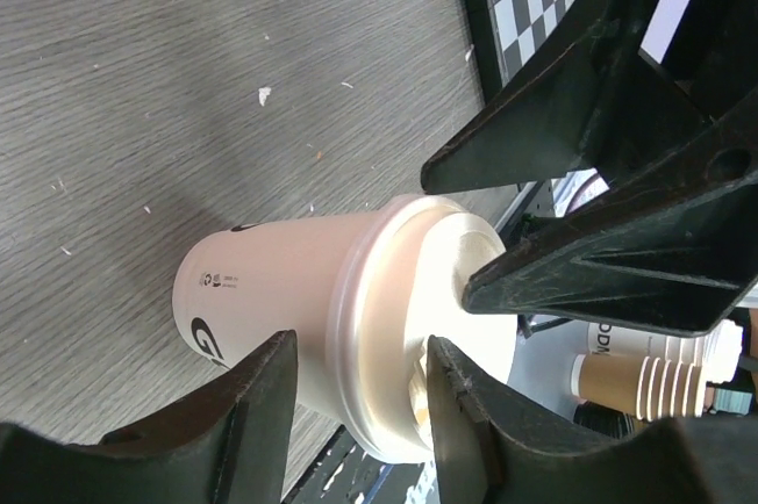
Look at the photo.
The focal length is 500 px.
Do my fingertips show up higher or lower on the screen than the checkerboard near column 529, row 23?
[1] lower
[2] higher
1

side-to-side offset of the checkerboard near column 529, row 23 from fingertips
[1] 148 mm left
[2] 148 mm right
2

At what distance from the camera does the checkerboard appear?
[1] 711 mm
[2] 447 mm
2

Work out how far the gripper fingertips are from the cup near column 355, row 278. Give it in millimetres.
22 mm

